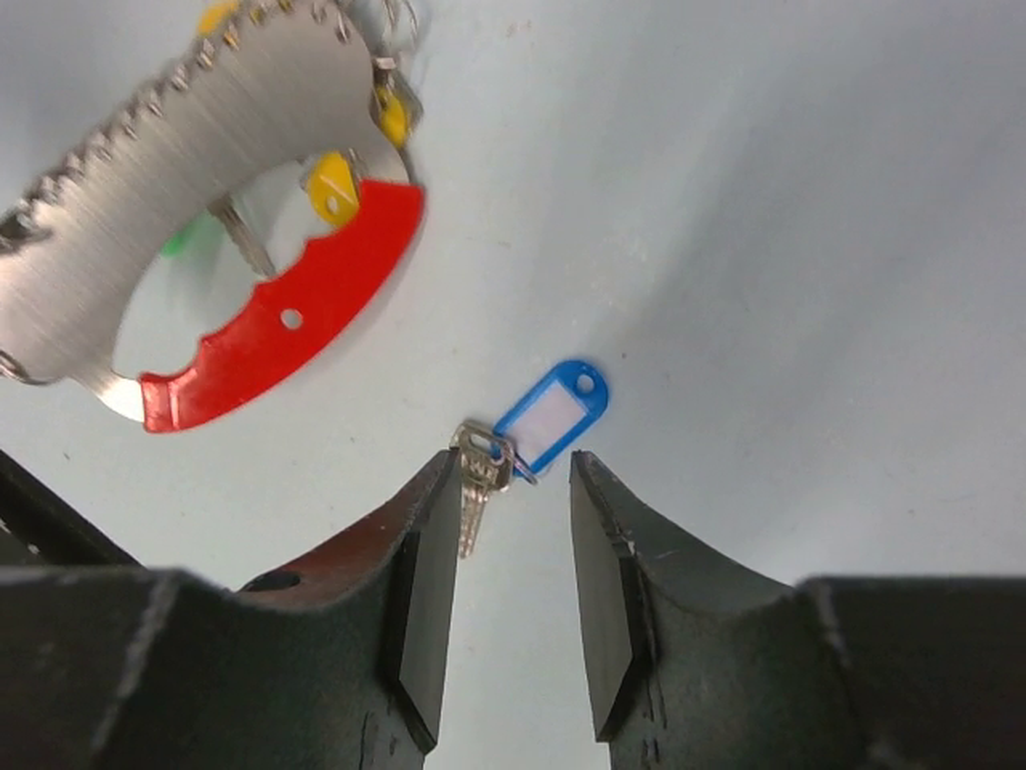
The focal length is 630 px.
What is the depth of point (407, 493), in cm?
11.2
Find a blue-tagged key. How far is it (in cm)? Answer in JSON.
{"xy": [568, 400], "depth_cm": 20.6}
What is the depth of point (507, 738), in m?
0.253
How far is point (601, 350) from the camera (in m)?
0.198
